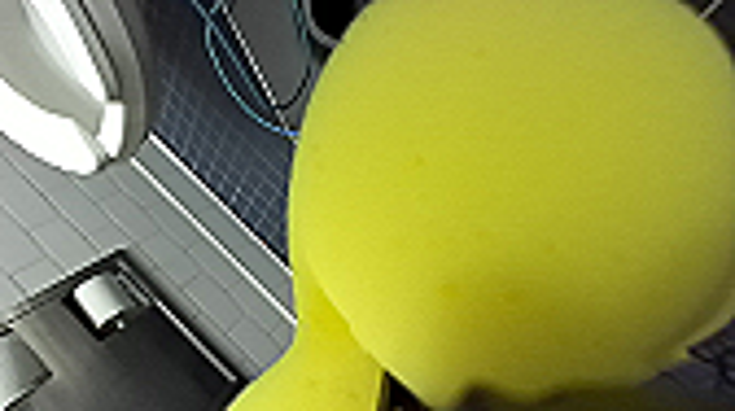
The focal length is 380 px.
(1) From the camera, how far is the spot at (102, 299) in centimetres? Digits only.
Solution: 80.9
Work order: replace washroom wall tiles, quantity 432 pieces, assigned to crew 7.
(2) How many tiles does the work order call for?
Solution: 432 pieces
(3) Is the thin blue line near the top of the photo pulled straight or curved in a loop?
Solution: It is curved in a loop.
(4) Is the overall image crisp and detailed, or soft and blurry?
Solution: Soft and blurry
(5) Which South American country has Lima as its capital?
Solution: Peru
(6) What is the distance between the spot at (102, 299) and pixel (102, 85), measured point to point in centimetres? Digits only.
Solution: 53.4
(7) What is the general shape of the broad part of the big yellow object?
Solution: It is broad and rounded.
